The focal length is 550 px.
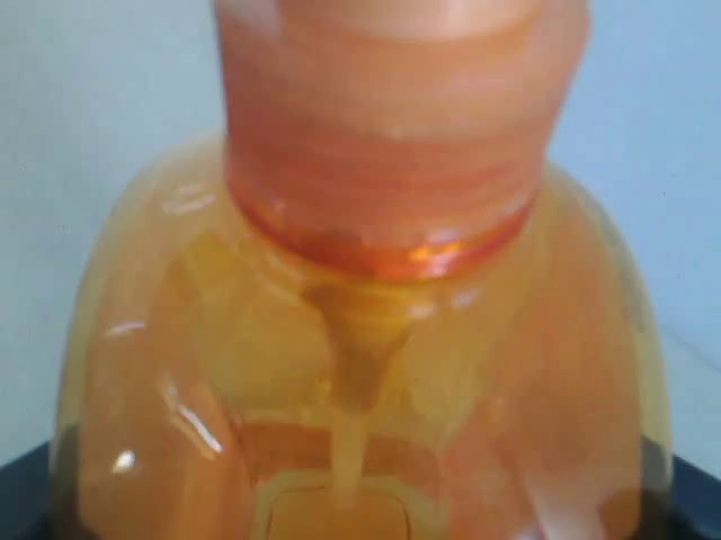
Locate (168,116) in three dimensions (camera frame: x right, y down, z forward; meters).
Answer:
(-0.166, -0.112, 0.485)

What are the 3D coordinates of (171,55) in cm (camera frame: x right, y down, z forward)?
(-15.9, -16.0, 47.3)

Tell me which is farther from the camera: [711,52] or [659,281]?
[659,281]

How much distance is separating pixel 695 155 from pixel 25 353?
0.417m

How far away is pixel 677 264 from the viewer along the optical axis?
15.83 inches

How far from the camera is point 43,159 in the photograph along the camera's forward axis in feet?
1.414

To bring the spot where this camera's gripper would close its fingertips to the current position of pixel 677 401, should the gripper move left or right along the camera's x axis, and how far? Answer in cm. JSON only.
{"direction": "right", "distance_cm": 22.0}

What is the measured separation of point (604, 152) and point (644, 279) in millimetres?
109

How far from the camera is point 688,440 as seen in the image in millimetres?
367

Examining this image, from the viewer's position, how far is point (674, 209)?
0.380 m

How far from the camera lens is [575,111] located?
1.262 ft

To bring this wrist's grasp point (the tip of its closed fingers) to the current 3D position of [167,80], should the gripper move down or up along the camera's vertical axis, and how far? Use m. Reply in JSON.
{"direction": "up", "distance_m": 0.176}

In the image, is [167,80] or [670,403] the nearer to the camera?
[670,403]

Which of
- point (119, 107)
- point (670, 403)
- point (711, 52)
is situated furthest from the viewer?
point (119, 107)

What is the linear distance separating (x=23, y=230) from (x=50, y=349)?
102 mm

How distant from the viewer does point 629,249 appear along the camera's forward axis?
416mm

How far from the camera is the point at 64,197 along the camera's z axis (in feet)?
1.336

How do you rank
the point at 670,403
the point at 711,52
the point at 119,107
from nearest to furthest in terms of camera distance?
the point at 711,52
the point at 670,403
the point at 119,107

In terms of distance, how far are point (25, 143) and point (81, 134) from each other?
41mm

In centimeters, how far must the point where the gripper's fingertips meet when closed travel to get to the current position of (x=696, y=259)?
35.9

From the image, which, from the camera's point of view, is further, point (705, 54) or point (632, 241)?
point (632, 241)

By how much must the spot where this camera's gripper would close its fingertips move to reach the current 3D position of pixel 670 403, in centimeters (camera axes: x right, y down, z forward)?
(21.4, 7.7, 26.4)

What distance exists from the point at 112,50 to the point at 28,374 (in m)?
0.307

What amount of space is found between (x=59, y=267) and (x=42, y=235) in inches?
1.28

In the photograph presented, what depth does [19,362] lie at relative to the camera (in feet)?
1.052

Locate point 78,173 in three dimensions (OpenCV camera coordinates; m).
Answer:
(-0.214, -0.054, 0.425)

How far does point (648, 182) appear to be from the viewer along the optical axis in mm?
378
